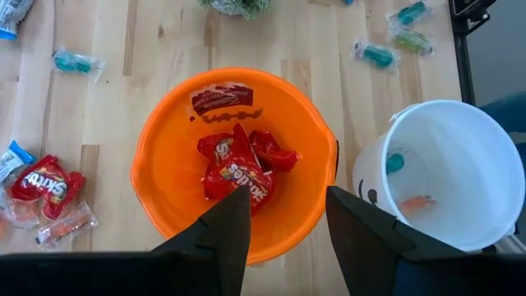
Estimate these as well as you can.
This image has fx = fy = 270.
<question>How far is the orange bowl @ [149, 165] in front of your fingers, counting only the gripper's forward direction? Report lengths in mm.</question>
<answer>108</answer>
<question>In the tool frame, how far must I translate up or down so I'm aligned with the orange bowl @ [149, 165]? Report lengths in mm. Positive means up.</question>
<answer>-33</answer>
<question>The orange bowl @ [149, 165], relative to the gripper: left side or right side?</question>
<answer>left</answer>
